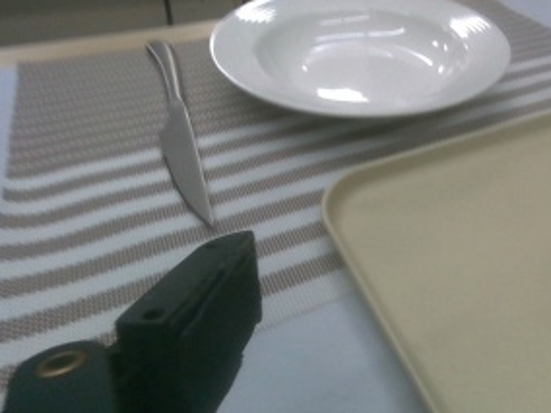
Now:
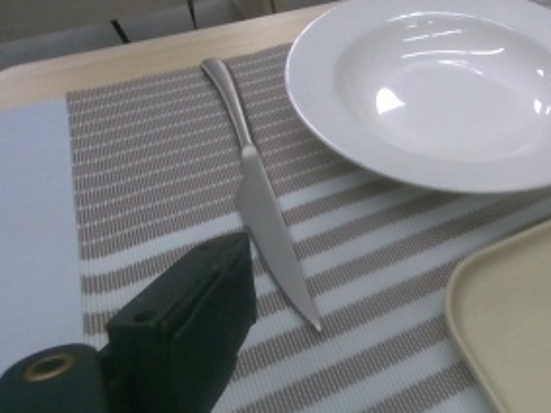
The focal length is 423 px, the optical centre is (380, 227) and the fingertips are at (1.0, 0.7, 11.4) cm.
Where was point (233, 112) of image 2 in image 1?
[168, 77]
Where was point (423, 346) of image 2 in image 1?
[304, 240]
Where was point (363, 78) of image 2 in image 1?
[283, 51]
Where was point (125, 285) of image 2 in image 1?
[45, 198]
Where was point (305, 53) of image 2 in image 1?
[231, 29]
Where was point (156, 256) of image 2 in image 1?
[77, 179]
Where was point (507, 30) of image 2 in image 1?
[407, 14]
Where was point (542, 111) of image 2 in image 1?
[435, 71]
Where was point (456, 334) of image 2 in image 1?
[332, 231]
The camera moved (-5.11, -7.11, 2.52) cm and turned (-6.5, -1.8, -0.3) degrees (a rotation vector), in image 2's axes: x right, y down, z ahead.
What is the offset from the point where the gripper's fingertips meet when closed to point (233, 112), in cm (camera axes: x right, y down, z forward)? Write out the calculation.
Match in image 1: (168, 77)
Lens distortion: small
Corrected for the turn = (168, 77) rotated by (6.5, 1.8, 0.3) degrees = (176, 22)
Disparity in y = 22 − 112 = -90 px
Pixels from centre = 22 − 227 = -205 px
Depth = (focal length × move down − pixels from centre × move ahead) / disparity = (423 × (-7.11) − (-205) × 2.52) / (-90) = (-3007.53 − (-516.6)) / (-90) = -2490.93 / (-90) = 27.7 cm
Right of the camera = (x − centre x) × depth / focal length = (233 − 380) × 27.7 / 423 = -9.6 cm
Down from the camera = (y − centre y) × depth / focal length = (112 − 227) × 27.7 / 423 = -7.5 cm
From the fingertips = (right, down, depth) − fingertips = (-9.6, -7.5, 27.7) − (1.0, 0.7, 11.4) = (-10.6, -8.2, 16.3) cm
If I closed now, would that point be between the fingertips? no
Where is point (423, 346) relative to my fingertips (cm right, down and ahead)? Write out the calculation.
Match in image 1: (304, 240)
Lens distortion: small
Corrected for the turn = (304, 240) rotated by (6.5, 1.8, 0.3) degrees = (318, 192)
Disparity in y = 192 − 346 = -154 px
Pixels from centre = 192 − 227 = -35 px
Depth = (focal length × move down − pixels from centre × move ahead) / disparity = (423 × (-7.11) − (-35) × 2.52) / (-154) = (-3007.53 − (-88.2)) / (-154) = -2919.33 / (-154) = 19.0 cm
Right of the camera = (x − centre x) × depth / focal length = (423 − 380) × 19.0 / 423 = 1.9 cm
Down from the camera = (y − centre y) × depth / focal length = (346 − 227) × 19.0 / 423 = 5.3 cm
From the fingertips = (right, down, depth) − fingertips = (1.9, 5.3, 19.0) − (1.0, 0.7, 11.4) = (0.9, 4.6, 7.6) cm
If I closed now, would that point be between the fingertips? no
